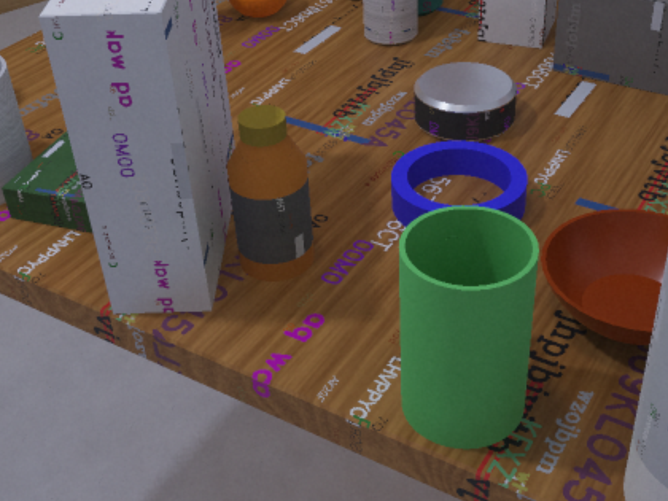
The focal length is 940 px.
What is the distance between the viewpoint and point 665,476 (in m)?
0.432

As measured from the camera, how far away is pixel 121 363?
170.2cm

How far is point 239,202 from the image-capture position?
603mm

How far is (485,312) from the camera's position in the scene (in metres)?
0.451

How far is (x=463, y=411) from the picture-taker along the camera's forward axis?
493 millimetres

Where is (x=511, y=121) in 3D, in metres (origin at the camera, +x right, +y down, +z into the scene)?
(0.147, -0.107, 0.768)

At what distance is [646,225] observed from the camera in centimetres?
61.2

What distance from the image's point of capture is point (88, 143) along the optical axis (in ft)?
1.761

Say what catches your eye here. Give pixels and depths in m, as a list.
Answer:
- mug (466, 326): 0.457 m
- can (465, 102): 0.744 m

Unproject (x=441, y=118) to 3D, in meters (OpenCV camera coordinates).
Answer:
(0.087, -0.106, 0.750)

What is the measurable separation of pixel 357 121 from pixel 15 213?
285mm

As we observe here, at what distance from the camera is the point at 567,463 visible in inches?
19.63
